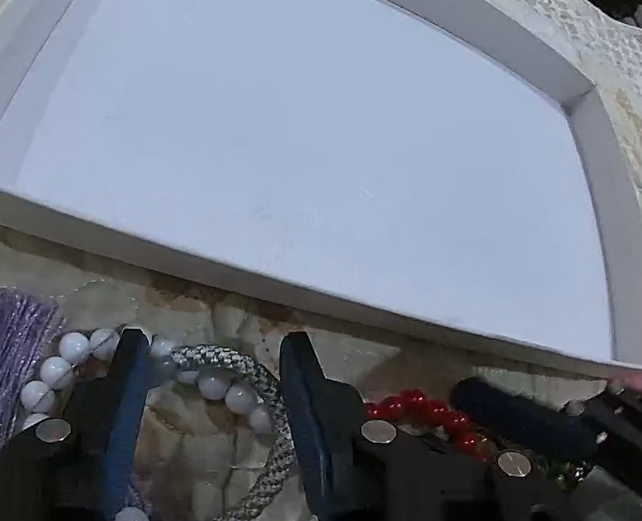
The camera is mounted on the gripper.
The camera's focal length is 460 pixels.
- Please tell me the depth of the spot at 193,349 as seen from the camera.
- Estimated at 125 millimetres.
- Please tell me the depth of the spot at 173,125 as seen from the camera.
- Estimated at 156 millimetres.
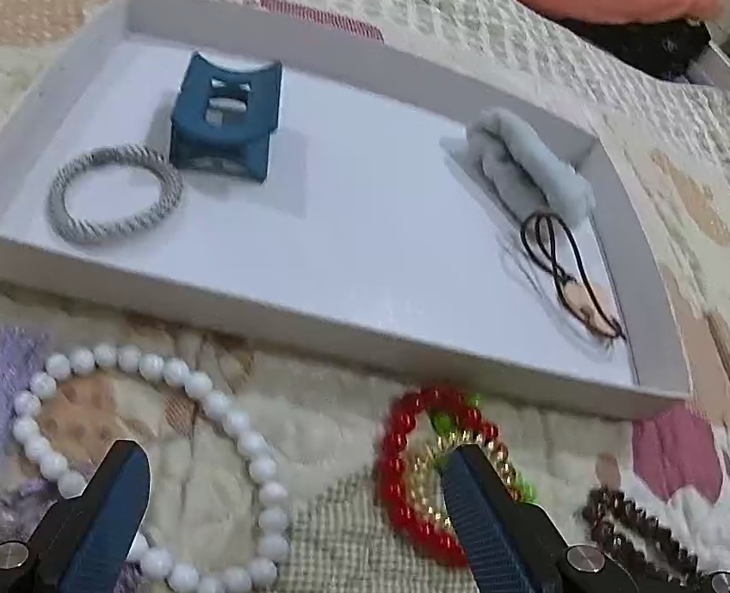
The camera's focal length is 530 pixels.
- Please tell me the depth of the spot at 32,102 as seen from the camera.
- Estimated at 195 millimetres.
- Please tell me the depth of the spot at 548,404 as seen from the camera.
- Estimated at 234 millimetres.
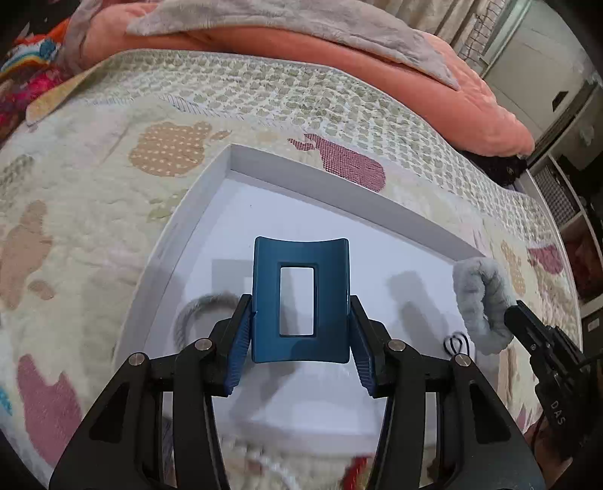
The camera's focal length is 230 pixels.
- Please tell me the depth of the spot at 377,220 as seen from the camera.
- Estimated at 230 millimetres.
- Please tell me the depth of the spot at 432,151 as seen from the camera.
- Estimated at 363 millimetres.
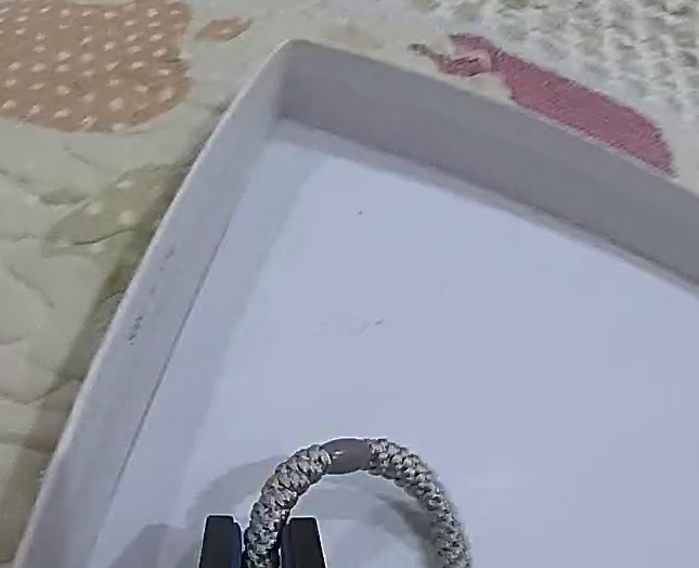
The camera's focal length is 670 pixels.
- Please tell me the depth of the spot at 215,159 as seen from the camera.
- Estimated at 169 millimetres.
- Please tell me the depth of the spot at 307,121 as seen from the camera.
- Estimated at 226 millimetres.
